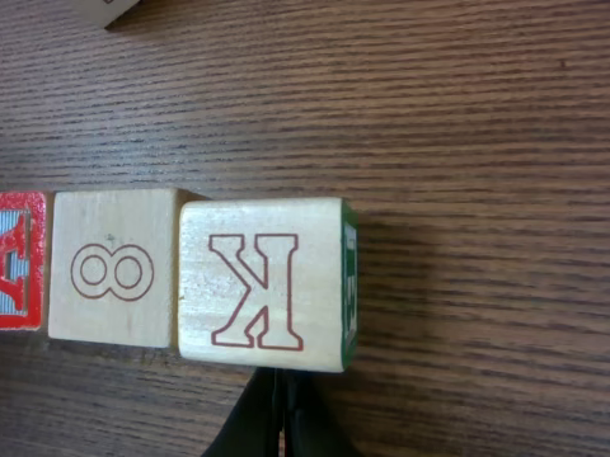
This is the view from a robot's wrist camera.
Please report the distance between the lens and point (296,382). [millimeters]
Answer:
78 mm.
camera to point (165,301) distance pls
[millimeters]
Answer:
74 mm.
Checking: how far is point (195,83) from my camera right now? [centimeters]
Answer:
11.0 cm.
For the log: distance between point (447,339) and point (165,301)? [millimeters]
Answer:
60 mm.
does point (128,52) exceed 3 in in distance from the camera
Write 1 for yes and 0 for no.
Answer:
1
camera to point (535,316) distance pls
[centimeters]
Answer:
8.8 cm.
